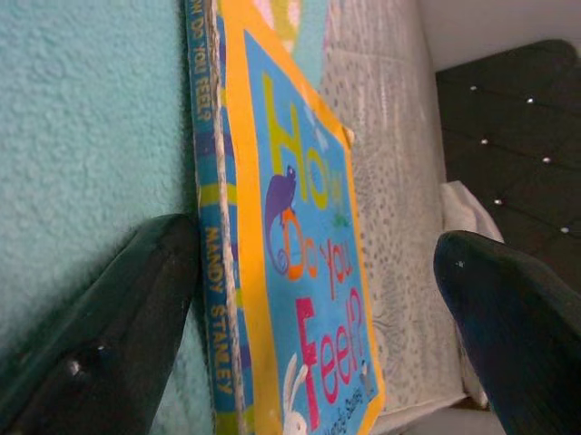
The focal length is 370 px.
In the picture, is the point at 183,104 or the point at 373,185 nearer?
the point at 183,104

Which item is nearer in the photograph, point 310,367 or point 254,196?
point 254,196

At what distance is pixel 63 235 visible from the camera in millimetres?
73

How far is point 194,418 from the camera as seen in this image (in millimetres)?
93

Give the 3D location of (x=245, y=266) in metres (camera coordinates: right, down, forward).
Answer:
(-0.014, 0.014, 0.102)

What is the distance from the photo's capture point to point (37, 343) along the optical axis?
6.7 centimetres

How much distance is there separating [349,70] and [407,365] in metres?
0.296

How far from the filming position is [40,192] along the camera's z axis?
0.070 metres

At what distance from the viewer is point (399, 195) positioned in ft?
1.522

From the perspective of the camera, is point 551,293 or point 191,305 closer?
point 551,293

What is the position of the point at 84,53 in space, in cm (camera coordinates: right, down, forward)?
(-4.6, -3.6, 8.0)

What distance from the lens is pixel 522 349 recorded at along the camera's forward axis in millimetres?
68

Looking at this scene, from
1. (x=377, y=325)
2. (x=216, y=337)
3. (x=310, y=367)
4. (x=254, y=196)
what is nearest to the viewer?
(x=216, y=337)

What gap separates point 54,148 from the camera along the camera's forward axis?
0.239ft

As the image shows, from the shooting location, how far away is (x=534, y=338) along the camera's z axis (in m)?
0.064

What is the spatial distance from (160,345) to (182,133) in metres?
0.061

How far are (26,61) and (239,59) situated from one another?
6.0cm

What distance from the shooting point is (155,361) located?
70 millimetres

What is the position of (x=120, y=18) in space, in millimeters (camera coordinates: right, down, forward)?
(-43, -49, 90)

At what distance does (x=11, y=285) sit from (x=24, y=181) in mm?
19

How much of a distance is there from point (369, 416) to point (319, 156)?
153 millimetres

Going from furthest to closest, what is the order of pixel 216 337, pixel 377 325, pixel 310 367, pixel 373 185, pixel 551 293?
pixel 373 185, pixel 377 325, pixel 310 367, pixel 216 337, pixel 551 293

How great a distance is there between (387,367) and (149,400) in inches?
10.93
